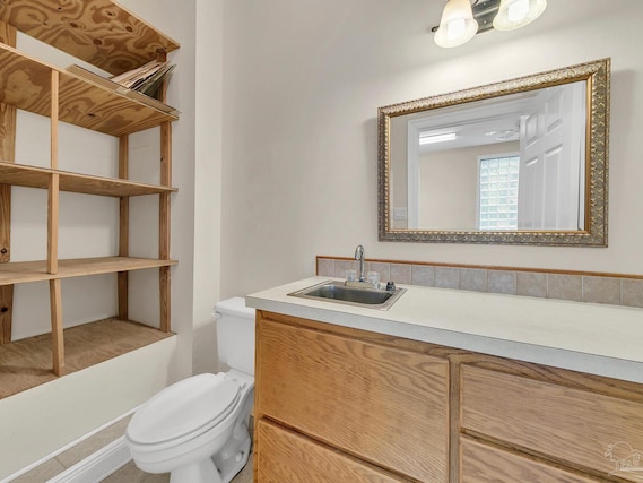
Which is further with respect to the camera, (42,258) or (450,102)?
(42,258)

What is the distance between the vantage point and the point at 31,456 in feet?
3.66

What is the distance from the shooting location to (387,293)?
3.84 ft

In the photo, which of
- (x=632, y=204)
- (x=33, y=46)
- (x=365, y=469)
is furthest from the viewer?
(x=33, y=46)

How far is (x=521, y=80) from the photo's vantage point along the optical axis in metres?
1.10

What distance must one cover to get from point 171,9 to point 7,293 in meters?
1.88

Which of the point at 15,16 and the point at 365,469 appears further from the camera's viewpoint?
the point at 15,16

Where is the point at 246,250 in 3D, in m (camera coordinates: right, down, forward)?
(-0.47, 0.06, 1.74)

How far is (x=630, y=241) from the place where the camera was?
0.99 metres

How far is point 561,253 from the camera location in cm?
108

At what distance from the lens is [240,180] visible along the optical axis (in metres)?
1.76

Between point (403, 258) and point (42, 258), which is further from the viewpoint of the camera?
point (42, 258)

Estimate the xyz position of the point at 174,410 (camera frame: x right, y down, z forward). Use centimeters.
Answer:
(-61, 70, 114)

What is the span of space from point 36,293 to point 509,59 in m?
2.61

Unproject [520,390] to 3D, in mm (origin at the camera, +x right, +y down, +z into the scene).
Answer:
(442, 333, 645)

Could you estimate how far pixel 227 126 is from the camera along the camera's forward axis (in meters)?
1.79

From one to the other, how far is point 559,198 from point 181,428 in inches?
65.0

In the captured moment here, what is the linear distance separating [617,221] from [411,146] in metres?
0.77

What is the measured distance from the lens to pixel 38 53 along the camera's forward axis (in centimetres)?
151

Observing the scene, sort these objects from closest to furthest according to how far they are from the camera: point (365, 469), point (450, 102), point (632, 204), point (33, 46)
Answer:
point (365, 469) → point (632, 204) → point (450, 102) → point (33, 46)

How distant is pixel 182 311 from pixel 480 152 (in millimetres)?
1788

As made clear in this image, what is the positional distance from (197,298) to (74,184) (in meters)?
0.89

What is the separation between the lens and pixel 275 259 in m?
1.65
